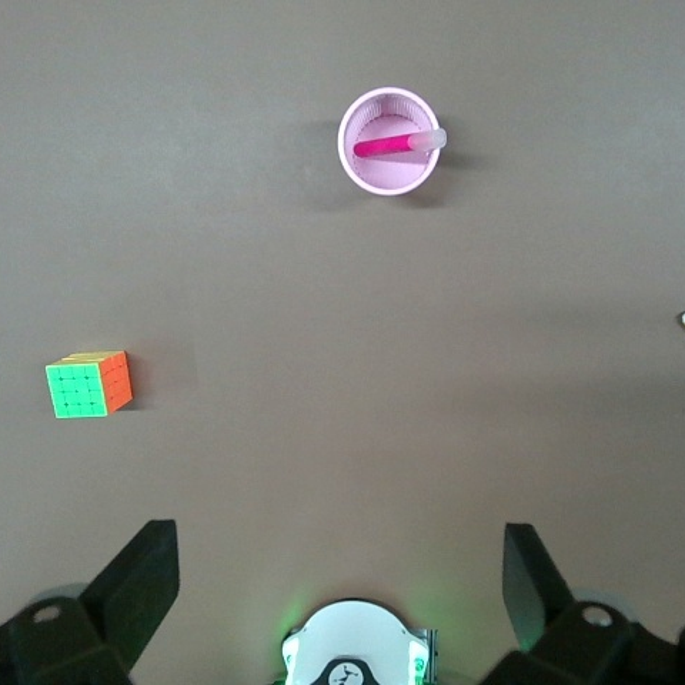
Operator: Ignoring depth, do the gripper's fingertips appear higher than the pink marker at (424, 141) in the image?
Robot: nope
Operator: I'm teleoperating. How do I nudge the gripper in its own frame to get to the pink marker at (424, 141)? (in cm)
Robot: 5.1 cm to the right, 21.2 cm up and 33.1 cm forward
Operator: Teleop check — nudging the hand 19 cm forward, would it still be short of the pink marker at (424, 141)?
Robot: yep
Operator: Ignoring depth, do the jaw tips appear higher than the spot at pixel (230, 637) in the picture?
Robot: yep
